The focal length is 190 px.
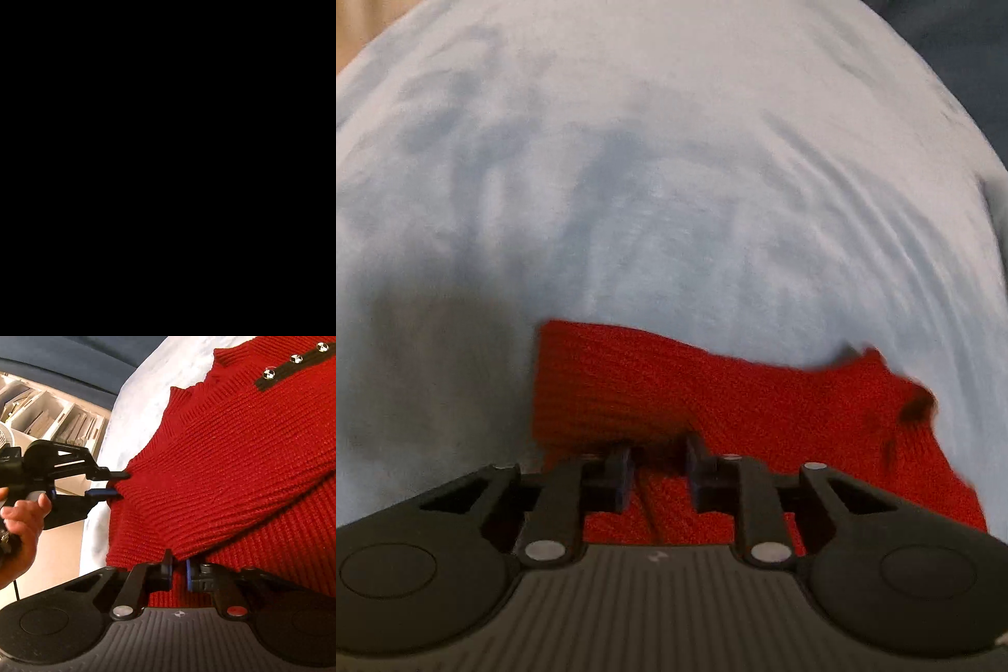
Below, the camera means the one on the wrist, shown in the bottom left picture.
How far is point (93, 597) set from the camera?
0.063m

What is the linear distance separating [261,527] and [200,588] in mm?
50

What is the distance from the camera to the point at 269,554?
0.093 m

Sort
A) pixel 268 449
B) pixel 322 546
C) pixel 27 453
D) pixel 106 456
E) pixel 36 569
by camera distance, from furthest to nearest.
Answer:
pixel 36 569, pixel 106 456, pixel 27 453, pixel 268 449, pixel 322 546

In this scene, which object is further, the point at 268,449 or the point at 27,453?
the point at 27,453

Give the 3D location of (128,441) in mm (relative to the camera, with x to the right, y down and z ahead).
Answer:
(-87, -136, 407)

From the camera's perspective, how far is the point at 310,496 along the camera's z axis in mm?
86

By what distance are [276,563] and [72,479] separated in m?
0.997

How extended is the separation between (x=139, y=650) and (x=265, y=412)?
141 millimetres

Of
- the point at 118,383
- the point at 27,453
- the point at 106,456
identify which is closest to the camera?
the point at 27,453

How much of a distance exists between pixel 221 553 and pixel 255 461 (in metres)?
0.062

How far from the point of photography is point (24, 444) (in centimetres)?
65.4

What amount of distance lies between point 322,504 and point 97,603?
119 mm

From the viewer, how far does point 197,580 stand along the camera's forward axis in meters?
0.089

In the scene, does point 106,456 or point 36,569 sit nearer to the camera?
point 106,456

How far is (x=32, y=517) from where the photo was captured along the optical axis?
0.175 m

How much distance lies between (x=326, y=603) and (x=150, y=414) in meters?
0.401

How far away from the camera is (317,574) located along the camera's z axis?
0.239 feet

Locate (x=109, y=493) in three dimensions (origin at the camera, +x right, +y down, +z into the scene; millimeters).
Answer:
(-82, -15, 262)

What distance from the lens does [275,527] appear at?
0.313 feet

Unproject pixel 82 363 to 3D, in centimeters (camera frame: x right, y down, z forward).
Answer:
(-52.2, -81.9, 82.0)

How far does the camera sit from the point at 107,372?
2.960 feet
